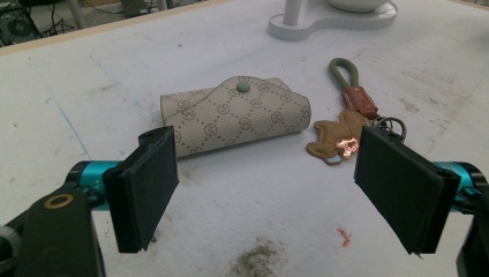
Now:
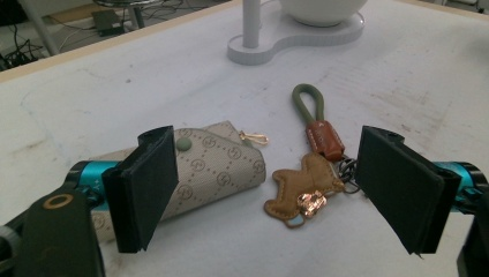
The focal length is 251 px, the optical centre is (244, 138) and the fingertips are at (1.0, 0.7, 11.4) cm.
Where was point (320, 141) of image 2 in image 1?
[356, 101]
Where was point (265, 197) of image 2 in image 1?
[308, 140]
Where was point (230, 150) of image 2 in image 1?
[282, 95]
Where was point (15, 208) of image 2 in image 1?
[98, 131]
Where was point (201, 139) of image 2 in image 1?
[257, 85]
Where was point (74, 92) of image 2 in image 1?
[133, 51]
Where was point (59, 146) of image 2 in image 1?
[126, 90]
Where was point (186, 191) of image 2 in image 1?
[245, 122]
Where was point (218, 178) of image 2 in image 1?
[272, 115]
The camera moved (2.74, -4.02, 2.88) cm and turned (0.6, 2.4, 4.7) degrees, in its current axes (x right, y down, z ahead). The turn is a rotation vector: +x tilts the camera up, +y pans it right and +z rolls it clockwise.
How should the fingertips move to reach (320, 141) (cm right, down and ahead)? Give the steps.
In image 1: (356, 101)
Lens distortion: small
Corrected for the turn = (356, 101) rotated by (-0.6, -2.4, -4.7) degrees = (340, 96)
Shift in y = 96 − 141 = -45 px
Pixels from centre = 96 − 138 = -42 px
Depth = (focal length × move down − pixels from centre × move ahead) ÷ shift = (251 × (-4.02) − (-42) × 2.88) ÷ (-45) = (-1009.02 − (-120.96)) ÷ (-45) = -888.06 ÷ (-45) = 19.7 cm
Right of the camera = (x − centre x) × depth ÷ focal length = (320 − 244) × 19.7 ÷ 251 = 6.0 cm
Down from the camera = (y − centre y) × depth ÷ focal length = (141 − 138) × 19.7 ÷ 251 = 0.2 cm
Offset = (right, down, depth) − fingertips = (6.0, 0.2, 19.7) − (1.0, 0.7, 11.4) = (5.0, -0.5, 8.3) cm
Between the fingers? no
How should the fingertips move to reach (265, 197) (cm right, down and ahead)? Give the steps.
In image 1: (308, 140)
Lens distortion: small
Corrected for the turn = (308, 140) rotated by (-0.6, -2.4, -4.7) degrees = (297, 138)
Shift in y = 138 − 197 = -59 px
Pixels from centre = 138 − 138 = 0 px
Depth = (focal length × move down − pixels from centre × move ahead) ÷ shift = (251 × (-4.02) − 0 × 2.88) ÷ (-59) = (-1009.02 − 0) ÷ (-59) = -1009.02 ÷ (-59) = 17.1 cm
Right of the camera = (x − centre x) × depth ÷ focal length = (265 − 244) × 17.1 ÷ 251 = 1.4 cm
Down from the camera = (y − centre y) × depth ÷ focal length = (197 − 138) × 17.1 ÷ 251 = 4.0 cm
Offset = (right, down, depth) − fingertips = (1.4, 4.0, 17.1) − (1.0, 0.7, 11.4) = (0.4, 3.3, 5.7) cm
Between the fingers? no
